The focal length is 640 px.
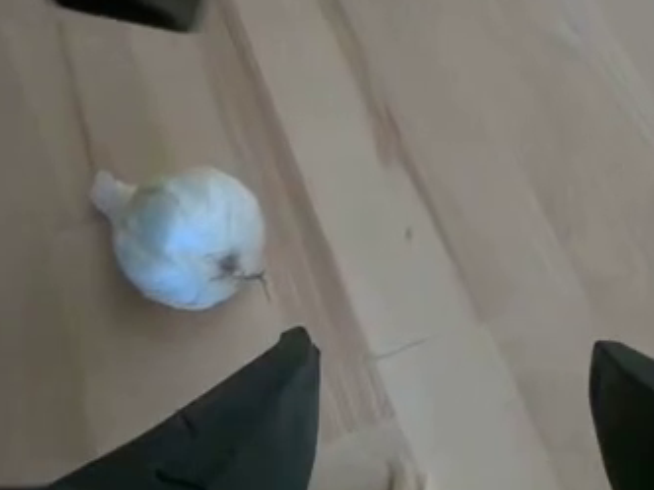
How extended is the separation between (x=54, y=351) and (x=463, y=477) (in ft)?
0.465

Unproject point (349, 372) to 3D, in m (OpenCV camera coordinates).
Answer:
(0.009, 0.045, 0.225)

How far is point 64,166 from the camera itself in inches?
9.65

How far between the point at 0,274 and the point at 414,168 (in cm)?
15.5

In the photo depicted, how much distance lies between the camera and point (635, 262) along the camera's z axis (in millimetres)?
260

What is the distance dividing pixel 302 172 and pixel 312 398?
17.0cm

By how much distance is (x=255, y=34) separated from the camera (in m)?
0.283

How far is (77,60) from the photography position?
0.266 m

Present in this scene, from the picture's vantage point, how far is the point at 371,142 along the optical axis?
0.267 m

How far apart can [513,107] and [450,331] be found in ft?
0.378

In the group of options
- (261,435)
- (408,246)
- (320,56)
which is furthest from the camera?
(320,56)

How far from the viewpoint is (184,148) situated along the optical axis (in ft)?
0.836

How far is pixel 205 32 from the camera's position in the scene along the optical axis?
280 millimetres

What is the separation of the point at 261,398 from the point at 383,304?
16.1cm

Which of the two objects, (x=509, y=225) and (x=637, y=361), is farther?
(x=509, y=225)

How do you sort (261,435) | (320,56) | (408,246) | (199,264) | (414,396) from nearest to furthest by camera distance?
(261,435) < (199,264) < (414,396) < (408,246) < (320,56)

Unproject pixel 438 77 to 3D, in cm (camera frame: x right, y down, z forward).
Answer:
(5.1, -7.6, 28.7)

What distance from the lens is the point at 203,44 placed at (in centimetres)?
27.7

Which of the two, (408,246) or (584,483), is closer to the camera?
(584,483)

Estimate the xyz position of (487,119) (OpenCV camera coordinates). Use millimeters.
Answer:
(73, -57, 281)

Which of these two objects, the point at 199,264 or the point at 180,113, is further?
the point at 180,113

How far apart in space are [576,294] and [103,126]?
19.6 centimetres

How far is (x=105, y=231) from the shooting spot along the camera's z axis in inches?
9.32
